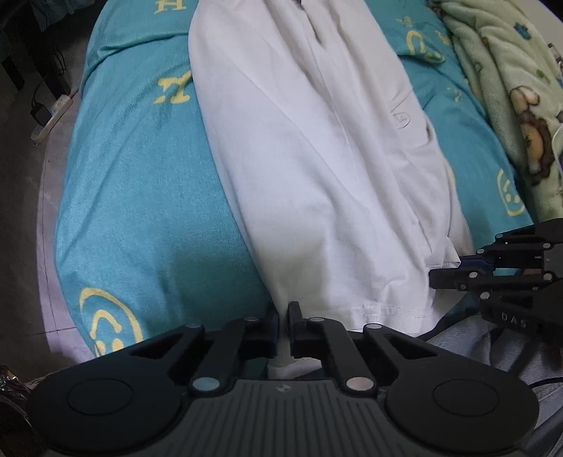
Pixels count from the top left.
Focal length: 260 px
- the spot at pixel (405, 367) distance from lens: 6.4 cm
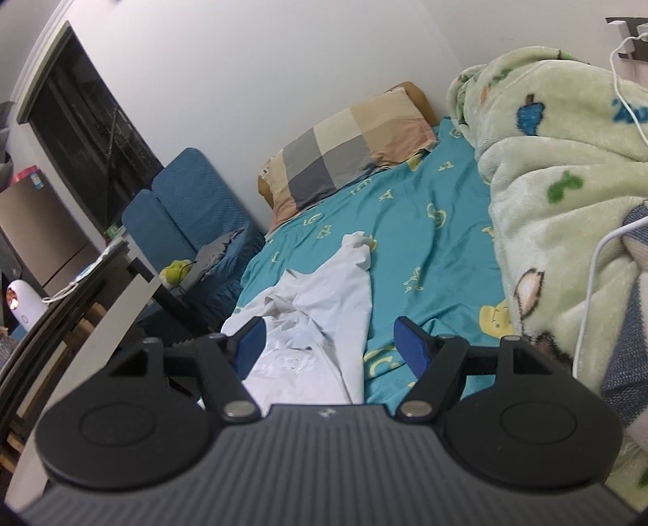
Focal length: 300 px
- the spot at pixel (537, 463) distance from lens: 3.3 cm
